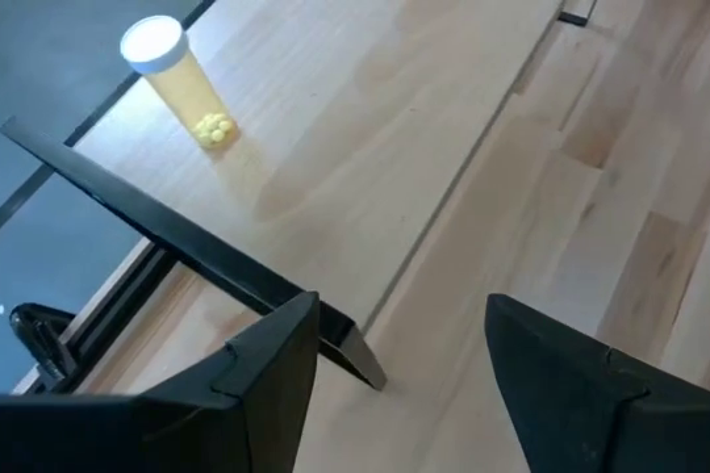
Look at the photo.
the yellow medicine bottle up/down offset (gripper frame) - up: 6.8 centimeters
the yellow medicine bottle forward separation from the fingertips along the approach axis - 9.1 centimeters
the yellow medicine bottle left/right of gripper - left
